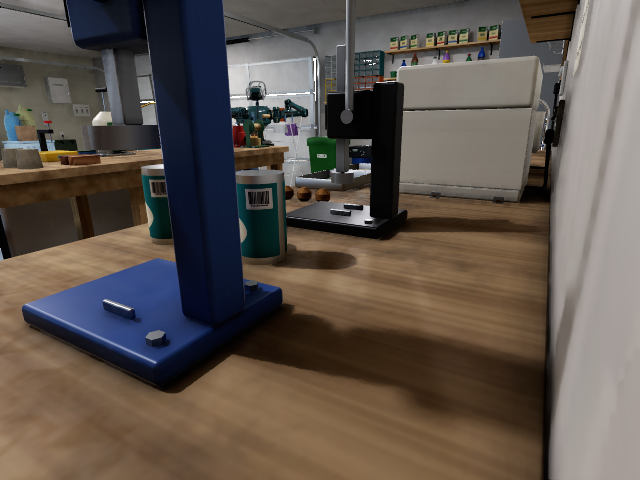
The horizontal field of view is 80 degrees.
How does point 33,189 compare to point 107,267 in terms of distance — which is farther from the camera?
point 33,189

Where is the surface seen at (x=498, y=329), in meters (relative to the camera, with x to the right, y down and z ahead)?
(0.157, 0.079, 0.338)

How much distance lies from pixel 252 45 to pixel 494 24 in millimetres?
3543

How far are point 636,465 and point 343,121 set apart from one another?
22.71 inches

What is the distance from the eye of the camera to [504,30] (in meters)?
2.909

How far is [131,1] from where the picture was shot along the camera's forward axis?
25.3 centimetres

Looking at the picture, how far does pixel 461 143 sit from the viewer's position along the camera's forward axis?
0.875 metres

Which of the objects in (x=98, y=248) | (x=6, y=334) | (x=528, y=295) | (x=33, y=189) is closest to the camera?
(x=6, y=334)

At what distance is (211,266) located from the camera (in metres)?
0.292

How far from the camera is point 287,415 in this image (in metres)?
0.241

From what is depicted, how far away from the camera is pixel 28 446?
0.220 meters

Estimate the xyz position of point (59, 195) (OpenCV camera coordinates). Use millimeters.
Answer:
(-1130, -193, 1667)

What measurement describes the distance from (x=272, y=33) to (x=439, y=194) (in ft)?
19.240

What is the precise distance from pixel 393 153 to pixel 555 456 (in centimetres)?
48.4

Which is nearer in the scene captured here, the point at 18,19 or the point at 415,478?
the point at 415,478

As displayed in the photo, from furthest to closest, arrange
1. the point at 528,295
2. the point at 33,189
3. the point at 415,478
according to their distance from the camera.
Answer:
1. the point at 33,189
2. the point at 528,295
3. the point at 415,478

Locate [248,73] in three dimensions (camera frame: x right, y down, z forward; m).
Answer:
(-1.141, -2.656, 6.132)

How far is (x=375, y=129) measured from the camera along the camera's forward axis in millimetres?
608

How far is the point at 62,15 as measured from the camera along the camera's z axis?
4.911 meters

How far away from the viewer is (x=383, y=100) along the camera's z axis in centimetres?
59.0

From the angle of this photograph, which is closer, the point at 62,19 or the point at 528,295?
the point at 528,295

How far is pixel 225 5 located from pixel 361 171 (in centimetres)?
440.3

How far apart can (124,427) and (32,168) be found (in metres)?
1.831
